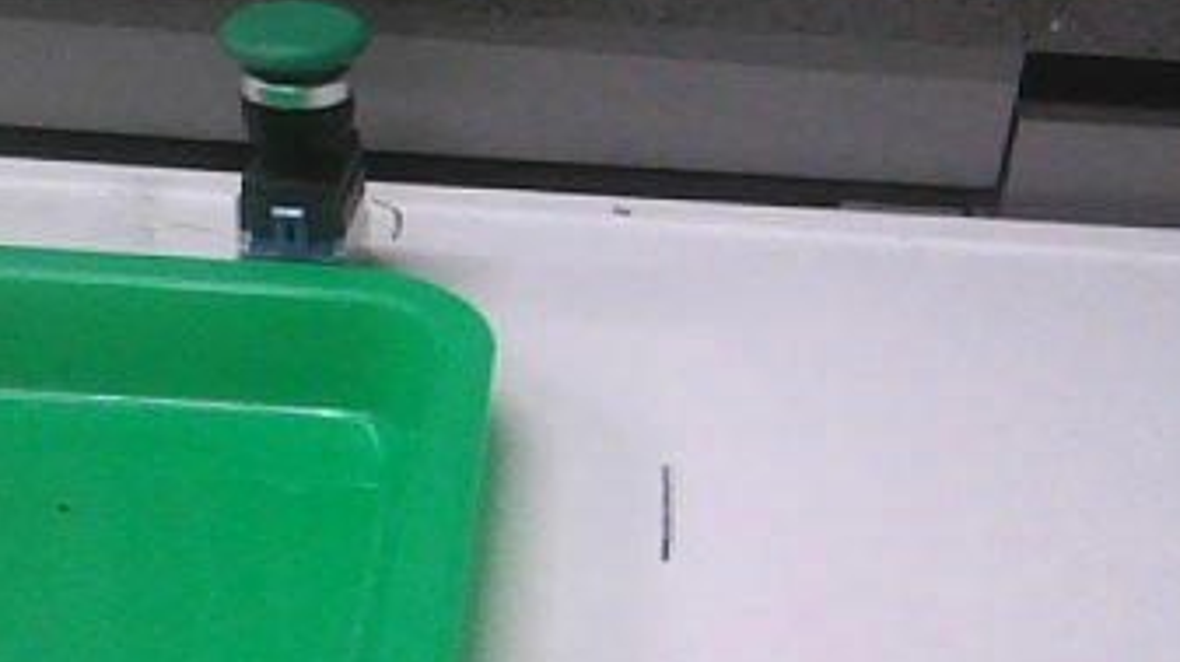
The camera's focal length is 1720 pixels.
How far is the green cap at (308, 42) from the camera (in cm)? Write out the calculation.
Actual size: about 3.7 cm
Edge pixels: (222, 42), (369, 42)
Size in pixels = 369 - 222 = 147 px
Depth = focal length * actual size / size in pixels = 1720 * 3.7 / 147 = 43.3 cm
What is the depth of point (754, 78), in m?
0.519
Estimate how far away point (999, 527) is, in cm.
40.2
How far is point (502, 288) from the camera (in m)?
0.487
